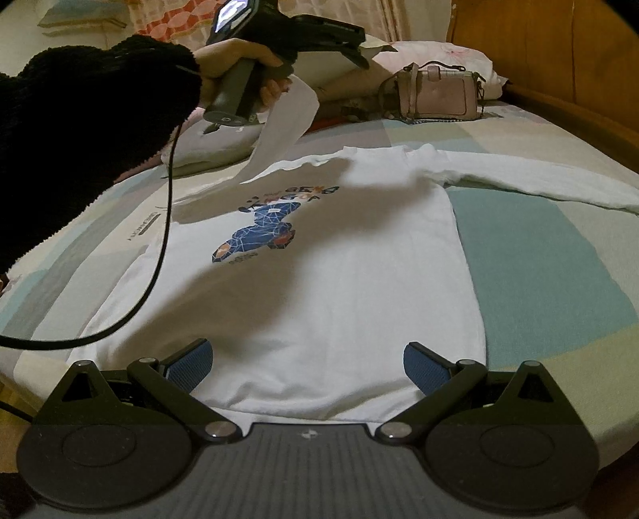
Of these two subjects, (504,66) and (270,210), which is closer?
(270,210)

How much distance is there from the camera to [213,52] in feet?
0.69

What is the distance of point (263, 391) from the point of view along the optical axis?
0.18 meters

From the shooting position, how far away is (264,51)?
231 mm

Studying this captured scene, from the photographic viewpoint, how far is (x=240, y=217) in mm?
394

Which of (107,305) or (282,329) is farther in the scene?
(107,305)

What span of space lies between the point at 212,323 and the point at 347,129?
23.72 inches

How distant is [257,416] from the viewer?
6.60 inches

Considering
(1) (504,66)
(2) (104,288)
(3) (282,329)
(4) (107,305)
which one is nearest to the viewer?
(3) (282,329)

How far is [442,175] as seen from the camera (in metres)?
0.34

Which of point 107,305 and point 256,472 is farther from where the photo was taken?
point 107,305

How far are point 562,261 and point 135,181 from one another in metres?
1.18

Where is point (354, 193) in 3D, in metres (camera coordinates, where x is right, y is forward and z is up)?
(0.056, 0.362, 0.101)

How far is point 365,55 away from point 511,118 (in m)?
0.40

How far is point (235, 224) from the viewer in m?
0.38

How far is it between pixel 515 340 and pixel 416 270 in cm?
9.8

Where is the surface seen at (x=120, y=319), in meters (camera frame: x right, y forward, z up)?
(-0.214, 0.283, -0.052)

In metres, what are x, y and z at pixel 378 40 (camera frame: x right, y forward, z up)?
(0.172, 0.559, 0.584)

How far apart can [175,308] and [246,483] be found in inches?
10.31

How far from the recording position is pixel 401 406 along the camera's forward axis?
15.0 cm

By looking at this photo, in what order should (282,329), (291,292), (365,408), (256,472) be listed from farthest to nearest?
1. (291,292)
2. (282,329)
3. (365,408)
4. (256,472)

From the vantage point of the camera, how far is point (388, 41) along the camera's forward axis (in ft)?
5.77

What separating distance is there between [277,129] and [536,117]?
725 mm
